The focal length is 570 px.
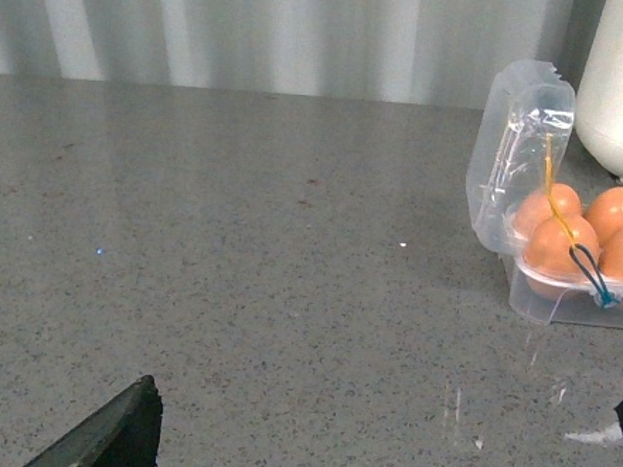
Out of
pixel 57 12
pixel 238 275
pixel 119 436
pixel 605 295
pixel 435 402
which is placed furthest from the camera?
pixel 57 12

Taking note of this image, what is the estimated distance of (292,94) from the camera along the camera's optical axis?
788mm

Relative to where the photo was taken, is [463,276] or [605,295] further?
[463,276]

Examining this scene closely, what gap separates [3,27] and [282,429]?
765mm

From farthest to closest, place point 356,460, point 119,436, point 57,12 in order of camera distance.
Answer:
point 57,12, point 356,460, point 119,436

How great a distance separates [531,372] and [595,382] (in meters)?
0.034

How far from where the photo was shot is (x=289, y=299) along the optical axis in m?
0.354

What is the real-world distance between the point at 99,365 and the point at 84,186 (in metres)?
0.243

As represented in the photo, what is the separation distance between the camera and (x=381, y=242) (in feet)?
1.385

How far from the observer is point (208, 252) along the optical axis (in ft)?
1.324

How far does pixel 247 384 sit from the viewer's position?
286 mm

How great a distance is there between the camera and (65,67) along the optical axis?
2.667 ft

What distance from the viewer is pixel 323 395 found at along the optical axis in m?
0.280

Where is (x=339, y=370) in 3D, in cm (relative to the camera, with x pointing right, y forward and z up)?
(1.5, 29.7, -7.3)

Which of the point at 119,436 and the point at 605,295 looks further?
the point at 605,295

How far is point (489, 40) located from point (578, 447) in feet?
1.940

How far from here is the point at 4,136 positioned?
0.598 meters

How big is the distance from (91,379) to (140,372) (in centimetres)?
2.4

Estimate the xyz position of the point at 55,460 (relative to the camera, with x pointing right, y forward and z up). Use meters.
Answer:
(-0.034, 0.075, -0.030)

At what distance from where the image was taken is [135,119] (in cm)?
66.3

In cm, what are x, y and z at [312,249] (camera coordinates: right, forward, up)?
(0.1, 40.9, -1.2)

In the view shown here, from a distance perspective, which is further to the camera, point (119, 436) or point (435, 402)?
point (435, 402)

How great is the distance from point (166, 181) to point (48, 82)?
395mm
